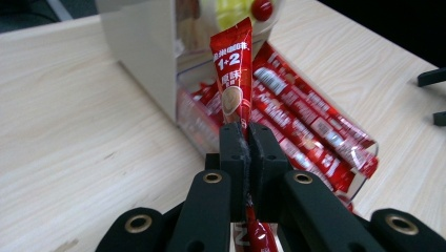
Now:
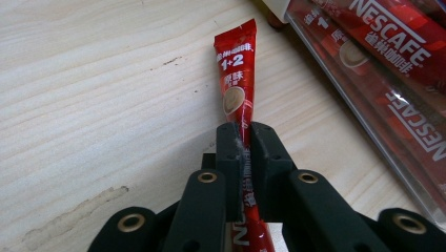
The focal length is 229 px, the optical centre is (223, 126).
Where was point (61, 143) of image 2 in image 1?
[33, 218]
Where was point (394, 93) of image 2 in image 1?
hidden
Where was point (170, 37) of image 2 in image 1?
[109, 139]
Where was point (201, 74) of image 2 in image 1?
[128, 161]
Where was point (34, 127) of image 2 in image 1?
[15, 210]
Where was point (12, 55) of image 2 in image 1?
[2, 165]
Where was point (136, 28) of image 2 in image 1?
[87, 137]
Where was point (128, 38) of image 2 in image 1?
[82, 144]
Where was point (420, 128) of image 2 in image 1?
hidden
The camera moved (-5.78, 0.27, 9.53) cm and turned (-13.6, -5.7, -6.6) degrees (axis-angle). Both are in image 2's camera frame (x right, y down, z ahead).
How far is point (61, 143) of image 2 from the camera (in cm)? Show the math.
In image 1: (33, 218)
Lens distortion: small
With the camera's turn undone = (33, 218) rotated by (13.6, 5.7, 6.6) degrees = (72, 137)
Shift in x = 72 - 61 = 11 px
Pixels from centre = 72 - 223 = -151 px
Depth = (focal length × move right - pixels from centre × move ahead) / shift = (229 × (-5.78) - (-151) × 9.53) / 11 = (-1323.62 - (-1439.03)) / 11 = 115.41 / 11 = 10.5 cm
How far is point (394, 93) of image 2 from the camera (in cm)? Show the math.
In image 1: hidden, so can't triangulate
Depth ≈ 10.7 cm
